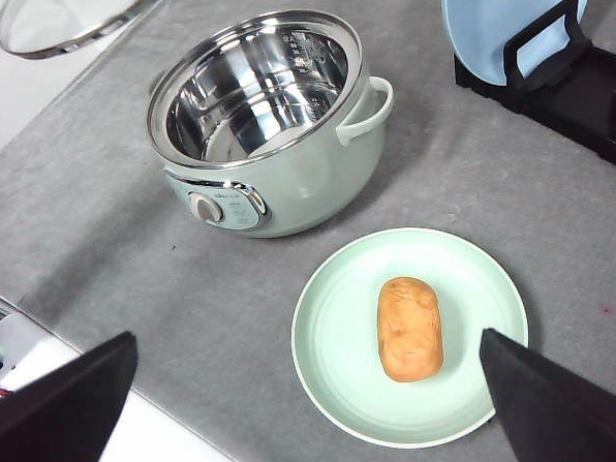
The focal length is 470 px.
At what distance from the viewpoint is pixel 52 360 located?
1.737 ft

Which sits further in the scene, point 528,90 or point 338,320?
point 528,90

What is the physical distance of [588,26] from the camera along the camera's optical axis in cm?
57.4

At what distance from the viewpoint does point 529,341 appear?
0.390m

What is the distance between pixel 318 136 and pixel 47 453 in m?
0.365

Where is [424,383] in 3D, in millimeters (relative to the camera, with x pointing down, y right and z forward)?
(127, 96, 388)

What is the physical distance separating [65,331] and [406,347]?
15.95 inches

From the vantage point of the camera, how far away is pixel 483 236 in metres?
0.457

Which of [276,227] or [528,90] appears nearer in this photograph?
[276,227]

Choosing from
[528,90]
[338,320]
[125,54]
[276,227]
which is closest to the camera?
[338,320]

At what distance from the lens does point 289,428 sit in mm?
407

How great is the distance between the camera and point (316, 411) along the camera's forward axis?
40.8 cm

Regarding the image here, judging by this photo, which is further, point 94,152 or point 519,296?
point 94,152

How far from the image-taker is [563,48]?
0.532 metres

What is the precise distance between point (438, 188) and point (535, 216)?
100 millimetres

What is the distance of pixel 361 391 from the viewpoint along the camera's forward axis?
39.9 centimetres

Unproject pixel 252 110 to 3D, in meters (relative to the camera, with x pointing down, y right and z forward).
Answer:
(-0.152, -0.070, 0.590)

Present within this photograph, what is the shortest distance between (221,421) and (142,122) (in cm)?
50.8

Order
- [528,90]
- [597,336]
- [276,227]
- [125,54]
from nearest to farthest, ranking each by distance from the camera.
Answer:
1. [597,336]
2. [276,227]
3. [528,90]
4. [125,54]

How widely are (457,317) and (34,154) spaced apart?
28.76 inches

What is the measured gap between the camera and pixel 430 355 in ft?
1.183

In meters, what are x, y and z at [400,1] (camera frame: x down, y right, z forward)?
(-0.353, 0.142, 0.725)

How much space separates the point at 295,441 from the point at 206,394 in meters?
0.102
